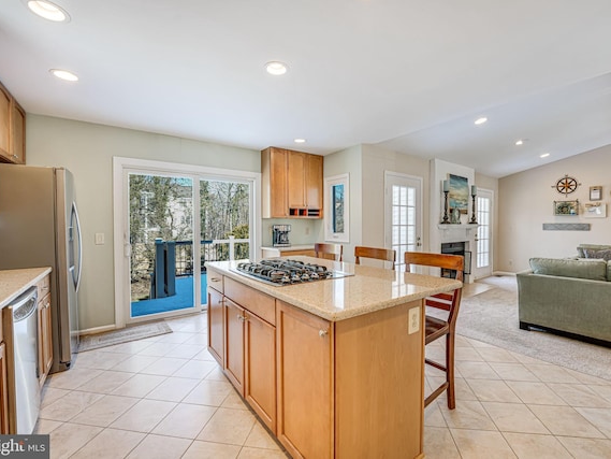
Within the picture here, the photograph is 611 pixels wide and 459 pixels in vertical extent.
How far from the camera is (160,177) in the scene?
3.85 meters

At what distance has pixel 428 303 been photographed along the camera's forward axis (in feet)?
6.36

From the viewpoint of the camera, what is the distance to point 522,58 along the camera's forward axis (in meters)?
2.09

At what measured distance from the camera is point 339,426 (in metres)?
1.21

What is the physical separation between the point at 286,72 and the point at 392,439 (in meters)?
2.42

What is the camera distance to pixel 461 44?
6.22ft

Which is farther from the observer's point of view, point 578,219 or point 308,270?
point 578,219

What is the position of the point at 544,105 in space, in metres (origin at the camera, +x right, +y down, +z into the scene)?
(3.00, -1.54, 3.57)

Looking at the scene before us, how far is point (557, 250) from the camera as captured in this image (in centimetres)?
640

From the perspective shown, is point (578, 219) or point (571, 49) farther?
point (578, 219)

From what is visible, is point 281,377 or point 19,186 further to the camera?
point 19,186

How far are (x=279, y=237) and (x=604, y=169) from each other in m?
6.81

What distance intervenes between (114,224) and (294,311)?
304 cm

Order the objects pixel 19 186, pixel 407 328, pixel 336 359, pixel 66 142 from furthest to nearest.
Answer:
pixel 66 142 > pixel 19 186 > pixel 407 328 > pixel 336 359

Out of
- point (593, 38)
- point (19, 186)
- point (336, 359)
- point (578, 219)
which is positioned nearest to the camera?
point (336, 359)

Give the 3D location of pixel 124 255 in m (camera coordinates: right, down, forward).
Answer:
(-2.12, 0.30, 3.58)

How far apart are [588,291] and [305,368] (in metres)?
3.21

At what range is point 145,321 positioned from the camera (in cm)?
376

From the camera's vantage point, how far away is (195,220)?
13.3 feet

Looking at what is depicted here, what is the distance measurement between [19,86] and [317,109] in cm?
248

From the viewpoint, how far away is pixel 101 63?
7.10 feet

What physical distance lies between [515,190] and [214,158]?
7.00m

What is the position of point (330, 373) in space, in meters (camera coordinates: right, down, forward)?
(0.10, 0.58, 1.19)
